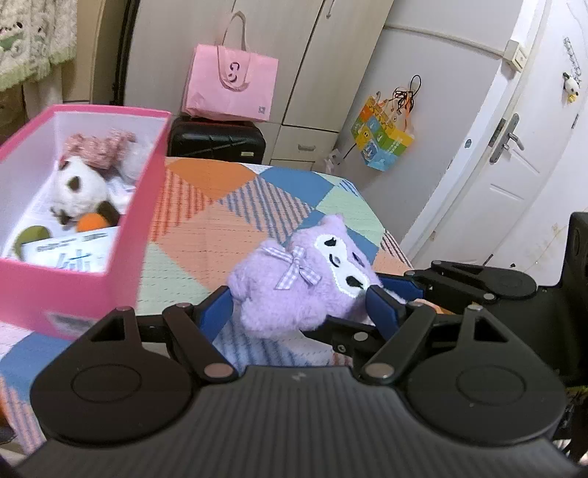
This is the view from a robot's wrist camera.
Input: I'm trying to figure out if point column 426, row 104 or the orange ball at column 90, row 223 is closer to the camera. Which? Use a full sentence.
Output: In the comparison between point column 426, row 104 and the orange ball at column 90, row 223, the closer to the camera is the orange ball at column 90, row 223.
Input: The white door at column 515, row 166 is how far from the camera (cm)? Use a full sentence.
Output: The white door at column 515, row 166 lies at roughly 88.7 centimetres from the camera.
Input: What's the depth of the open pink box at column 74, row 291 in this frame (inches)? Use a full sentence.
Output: In camera coordinates, the open pink box at column 74, row 291 has a depth of 5.0 inches.
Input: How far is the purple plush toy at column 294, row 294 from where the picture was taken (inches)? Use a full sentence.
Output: The purple plush toy at column 294, row 294 appears at a camera distance of 5.6 inches.
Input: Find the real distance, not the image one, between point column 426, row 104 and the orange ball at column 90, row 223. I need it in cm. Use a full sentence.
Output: Point column 426, row 104 and the orange ball at column 90, row 223 are 107.4 centimetres apart.
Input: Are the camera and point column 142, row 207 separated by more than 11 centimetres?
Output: Yes.
